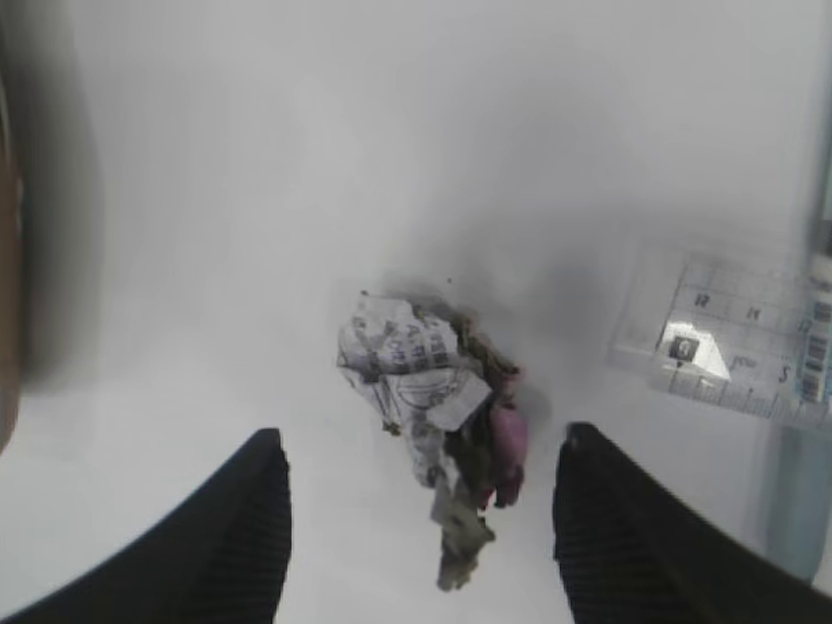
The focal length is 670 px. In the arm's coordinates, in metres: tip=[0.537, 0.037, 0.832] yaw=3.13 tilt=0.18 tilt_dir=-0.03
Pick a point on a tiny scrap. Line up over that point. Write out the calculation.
Tiny scrap: pixel (432, 377)
Going straight down, the gripper lands at: (437, 377)
Offset right in the image ≈ -0.002 m
Offset up in the image ≈ -0.004 m
Image right, in the arm's axes = (cos(yaw), sin(yaw)) = (cos(3.13), sin(3.13)) = (-1.000, 0.012)
Image up, in the arm's axes = (-sin(yaw), cos(yaw)) = (-0.012, -1.000)
Move = offset right × image right + offset up × image up = -0.002 × (-1.000, 0.012) + (-0.004) × (-0.012, -1.000) = (0.002, 0.004) m
New position = tip + move = (0.537, 0.037) + (0.002, 0.004) = (0.539, 0.041) m
Length of the move = √(0.002² + 0.004²) = 0.004 m
Lined up before the move (within 0.02 m)? 0.004 < 0.02, so yes
